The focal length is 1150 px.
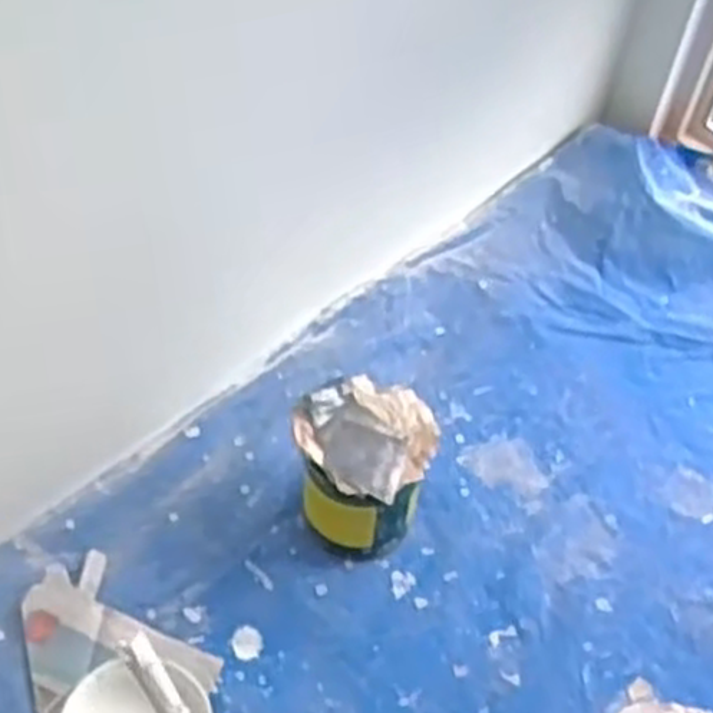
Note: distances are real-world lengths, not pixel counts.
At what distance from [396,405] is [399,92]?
2.130 feet

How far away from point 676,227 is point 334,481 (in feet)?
2.85

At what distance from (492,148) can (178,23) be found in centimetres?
55.9

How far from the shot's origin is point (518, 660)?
1.51 meters

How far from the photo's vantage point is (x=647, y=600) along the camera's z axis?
1.59m

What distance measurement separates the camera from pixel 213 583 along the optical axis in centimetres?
156.3

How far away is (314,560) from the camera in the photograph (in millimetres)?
1597

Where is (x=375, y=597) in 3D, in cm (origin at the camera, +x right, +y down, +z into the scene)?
(2.6, 33.4, 156.3)

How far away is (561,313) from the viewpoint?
6.170ft

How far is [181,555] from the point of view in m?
1.59

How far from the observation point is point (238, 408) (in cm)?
172.7

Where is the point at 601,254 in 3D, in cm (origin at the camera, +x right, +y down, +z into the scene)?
(41.5, -16.9, 195.8)

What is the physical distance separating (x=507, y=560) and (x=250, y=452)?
0.41 metres

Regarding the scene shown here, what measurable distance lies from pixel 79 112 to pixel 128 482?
553mm

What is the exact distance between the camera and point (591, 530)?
64.94 inches

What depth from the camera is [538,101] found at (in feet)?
6.57

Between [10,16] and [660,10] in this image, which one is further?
[660,10]

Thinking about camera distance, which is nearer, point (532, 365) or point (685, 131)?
point (532, 365)

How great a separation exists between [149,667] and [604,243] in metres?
1.17

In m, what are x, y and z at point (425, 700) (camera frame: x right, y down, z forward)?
(0.091, 0.456, 1.480)
